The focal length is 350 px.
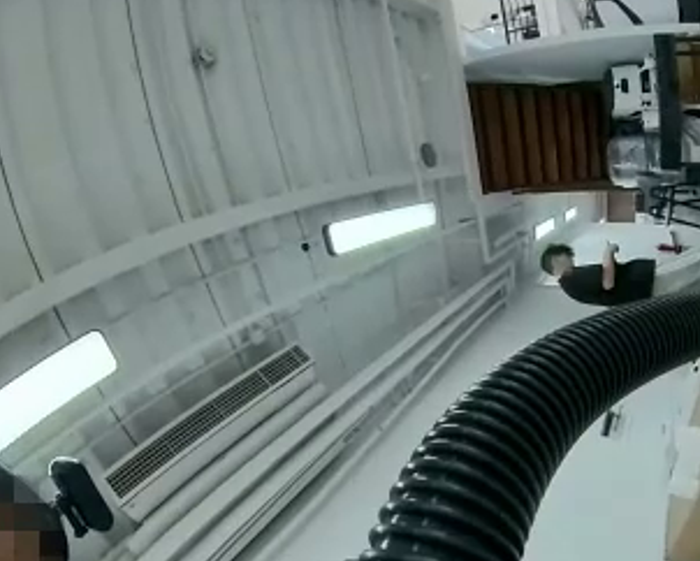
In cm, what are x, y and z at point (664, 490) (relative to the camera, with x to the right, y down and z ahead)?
(160.9, 99.1, 111.4)

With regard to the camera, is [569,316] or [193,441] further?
[569,316]

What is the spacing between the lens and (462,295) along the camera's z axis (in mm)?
3291

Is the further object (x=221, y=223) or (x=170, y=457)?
(x=221, y=223)

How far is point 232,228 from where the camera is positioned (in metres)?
1.921

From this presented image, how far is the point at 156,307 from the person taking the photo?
69.13 inches

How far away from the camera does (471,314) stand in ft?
11.239

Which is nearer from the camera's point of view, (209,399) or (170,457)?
(170,457)

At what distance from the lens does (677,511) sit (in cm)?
81.4

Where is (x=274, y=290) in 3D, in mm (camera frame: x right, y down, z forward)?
(-469, 56, 2259)

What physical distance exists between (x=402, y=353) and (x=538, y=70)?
146.64 inches

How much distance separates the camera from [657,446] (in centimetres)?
140.0

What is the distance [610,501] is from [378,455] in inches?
59.49

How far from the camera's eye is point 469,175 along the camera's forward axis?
363.3 centimetres

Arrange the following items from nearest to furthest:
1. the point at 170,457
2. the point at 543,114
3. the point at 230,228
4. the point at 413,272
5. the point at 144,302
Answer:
the point at 170,457 < the point at 144,302 < the point at 230,228 < the point at 413,272 < the point at 543,114

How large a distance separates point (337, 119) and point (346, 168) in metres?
0.365

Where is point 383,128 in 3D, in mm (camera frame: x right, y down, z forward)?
(246, -1292, 3035)

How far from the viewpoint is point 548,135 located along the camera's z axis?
4101mm

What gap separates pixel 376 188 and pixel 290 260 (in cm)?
86.7

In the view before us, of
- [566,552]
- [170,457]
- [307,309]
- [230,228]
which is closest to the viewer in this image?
[566,552]

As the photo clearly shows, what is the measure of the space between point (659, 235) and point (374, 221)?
7.148 metres

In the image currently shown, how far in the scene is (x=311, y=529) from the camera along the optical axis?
5.629 ft

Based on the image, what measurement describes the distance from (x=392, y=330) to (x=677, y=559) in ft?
8.634
